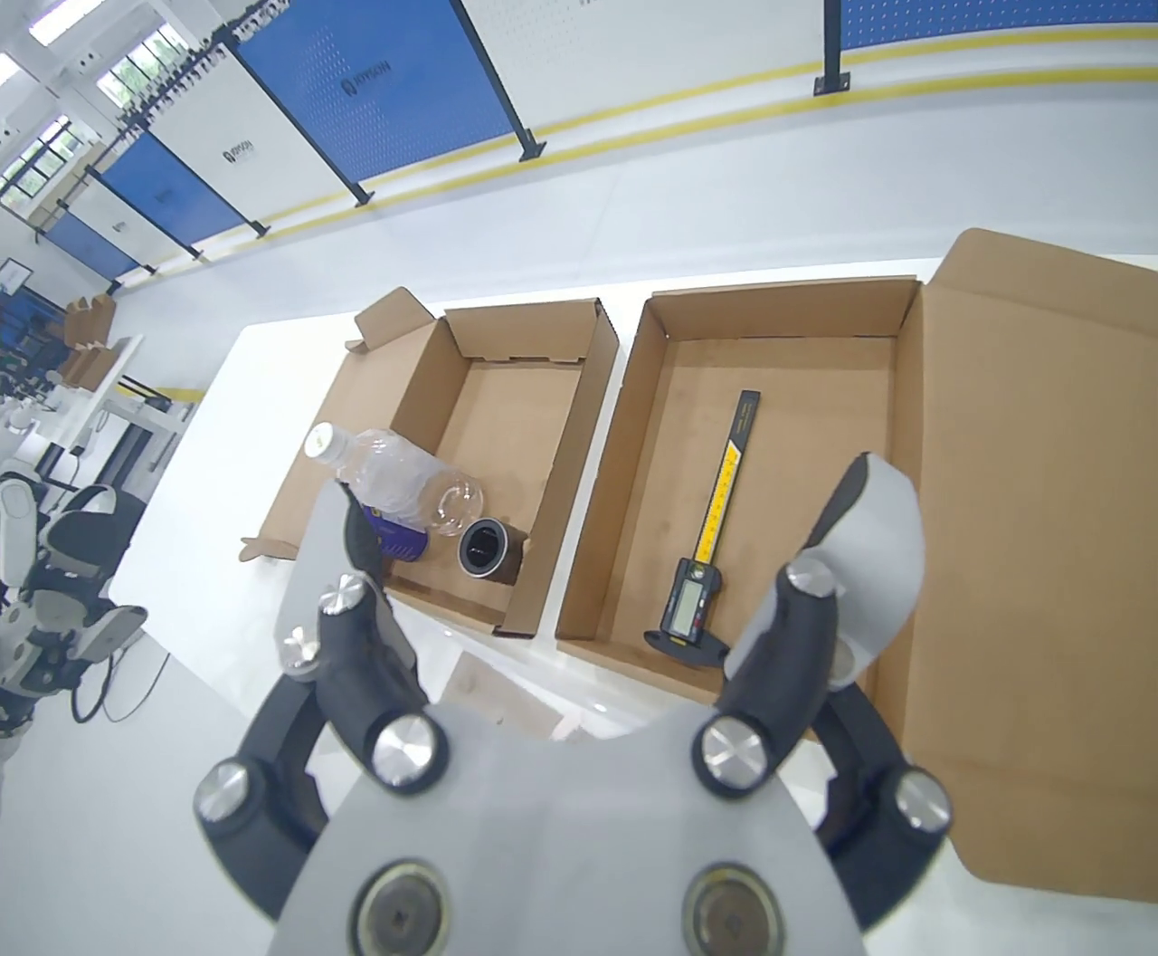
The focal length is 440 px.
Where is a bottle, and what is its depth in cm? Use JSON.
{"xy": [387, 473], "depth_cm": 35.5}
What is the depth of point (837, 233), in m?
1.370
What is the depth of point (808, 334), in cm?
38.4
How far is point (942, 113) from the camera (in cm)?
137.5
